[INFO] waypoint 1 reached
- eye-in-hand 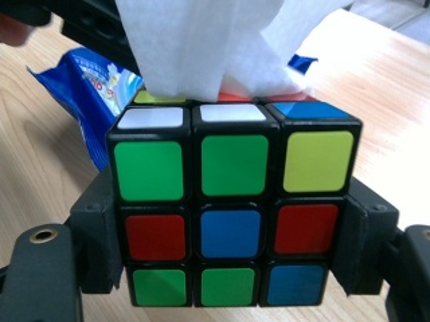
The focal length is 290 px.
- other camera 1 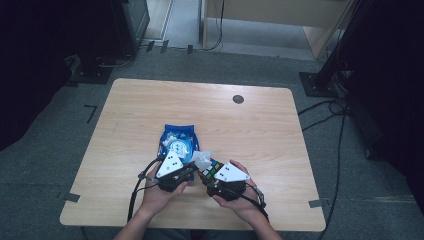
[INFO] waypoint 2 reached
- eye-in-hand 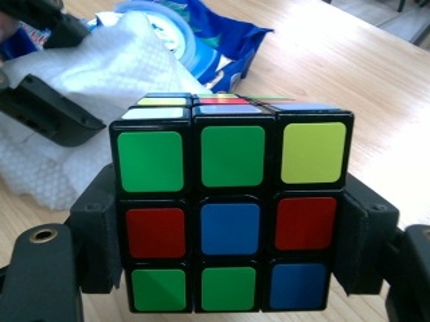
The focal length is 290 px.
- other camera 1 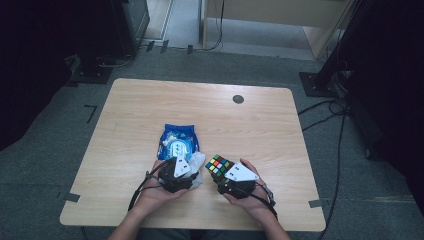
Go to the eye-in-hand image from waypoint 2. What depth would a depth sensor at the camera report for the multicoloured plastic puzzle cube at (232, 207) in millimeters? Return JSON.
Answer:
{"result_mm": 75}
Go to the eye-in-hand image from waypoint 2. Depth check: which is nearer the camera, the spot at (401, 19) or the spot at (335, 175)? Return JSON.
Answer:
{"result": "spot at (335, 175)"}
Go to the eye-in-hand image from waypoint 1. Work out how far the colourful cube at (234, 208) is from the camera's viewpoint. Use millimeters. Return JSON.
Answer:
{"result_mm": 75}
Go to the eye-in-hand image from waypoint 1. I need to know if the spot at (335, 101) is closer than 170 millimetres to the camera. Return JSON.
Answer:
{"result": false}
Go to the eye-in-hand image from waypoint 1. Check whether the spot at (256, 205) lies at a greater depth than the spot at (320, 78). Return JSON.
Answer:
{"result": false}
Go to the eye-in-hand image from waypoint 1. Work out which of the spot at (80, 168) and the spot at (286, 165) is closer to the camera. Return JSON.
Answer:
{"result": "spot at (286, 165)"}
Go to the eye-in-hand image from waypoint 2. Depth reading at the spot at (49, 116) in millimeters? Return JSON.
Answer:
{"result_mm": 121}
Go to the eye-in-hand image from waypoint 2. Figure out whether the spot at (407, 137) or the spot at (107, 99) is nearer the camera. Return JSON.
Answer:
{"result": "spot at (107, 99)"}
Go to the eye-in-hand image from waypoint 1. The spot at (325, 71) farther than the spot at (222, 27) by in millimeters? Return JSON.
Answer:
{"result_mm": 245}
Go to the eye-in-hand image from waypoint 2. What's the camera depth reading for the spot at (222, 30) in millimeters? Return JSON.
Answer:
{"result_mm": 264}
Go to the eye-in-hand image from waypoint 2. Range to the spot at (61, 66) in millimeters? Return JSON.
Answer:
{"result_mm": 132}
